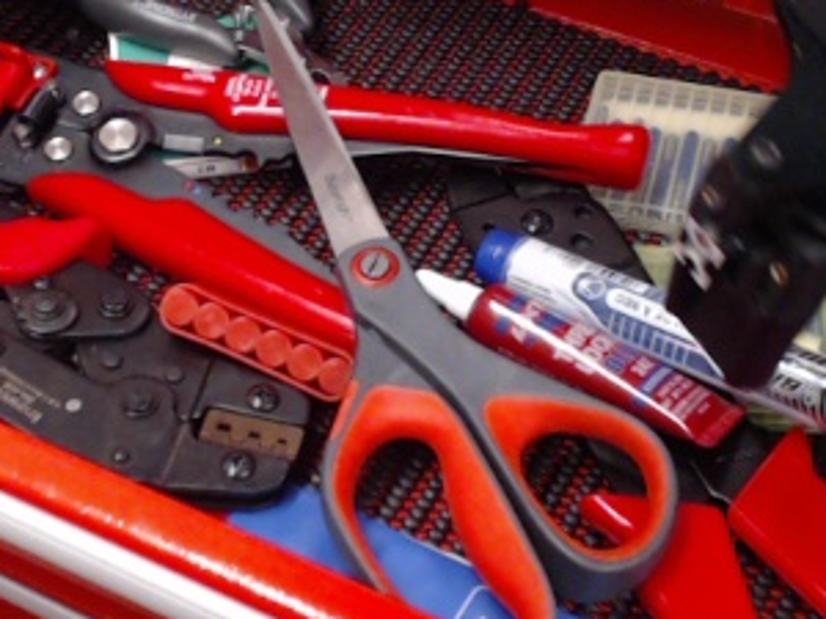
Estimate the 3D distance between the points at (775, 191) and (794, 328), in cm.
4.2
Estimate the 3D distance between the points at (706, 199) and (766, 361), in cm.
3.6
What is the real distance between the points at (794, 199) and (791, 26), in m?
0.035
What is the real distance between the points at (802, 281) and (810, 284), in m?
0.004
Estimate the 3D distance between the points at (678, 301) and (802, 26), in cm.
6.1
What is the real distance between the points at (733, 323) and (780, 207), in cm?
4.0
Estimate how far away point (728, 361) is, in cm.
32.3
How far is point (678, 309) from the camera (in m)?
0.338
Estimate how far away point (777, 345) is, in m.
0.315
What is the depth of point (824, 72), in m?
0.301
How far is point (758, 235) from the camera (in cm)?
29.7
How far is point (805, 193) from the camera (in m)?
0.284
